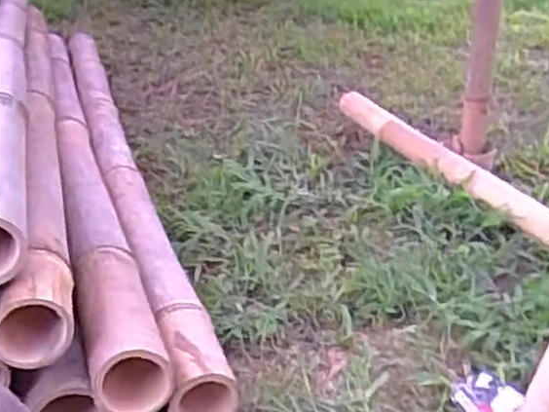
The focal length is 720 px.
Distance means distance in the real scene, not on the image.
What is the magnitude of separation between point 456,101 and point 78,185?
4.299 feet

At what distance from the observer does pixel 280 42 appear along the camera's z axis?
97.84 inches

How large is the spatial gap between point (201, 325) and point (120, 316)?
0.380 ft

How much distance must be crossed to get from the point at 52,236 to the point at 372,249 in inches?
21.03

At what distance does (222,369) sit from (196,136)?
100.1 cm

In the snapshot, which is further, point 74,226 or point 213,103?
point 213,103

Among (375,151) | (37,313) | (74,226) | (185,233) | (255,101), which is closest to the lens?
(37,313)

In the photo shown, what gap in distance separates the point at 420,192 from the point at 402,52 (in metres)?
1.520

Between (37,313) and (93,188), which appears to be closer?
(37,313)

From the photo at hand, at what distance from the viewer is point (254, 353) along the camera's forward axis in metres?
0.938

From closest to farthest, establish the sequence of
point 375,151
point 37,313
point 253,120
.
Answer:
point 37,313
point 375,151
point 253,120

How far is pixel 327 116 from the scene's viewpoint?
70.27 inches

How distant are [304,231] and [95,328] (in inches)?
22.77

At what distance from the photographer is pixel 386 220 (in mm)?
1271

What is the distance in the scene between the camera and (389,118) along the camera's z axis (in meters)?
1.614

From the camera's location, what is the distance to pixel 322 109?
1833 millimetres

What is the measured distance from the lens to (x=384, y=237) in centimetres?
123.6

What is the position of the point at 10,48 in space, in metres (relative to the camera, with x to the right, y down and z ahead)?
(-0.535, -0.319, 1.455)

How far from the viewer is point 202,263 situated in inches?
45.40

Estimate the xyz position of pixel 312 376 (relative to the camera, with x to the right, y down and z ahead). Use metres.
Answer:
(0.049, 0.215, 0.903)

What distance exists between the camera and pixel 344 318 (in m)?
1.003

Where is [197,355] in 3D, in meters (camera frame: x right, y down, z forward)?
(-0.086, 0.167, 0.797)

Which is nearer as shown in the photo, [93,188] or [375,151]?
[93,188]
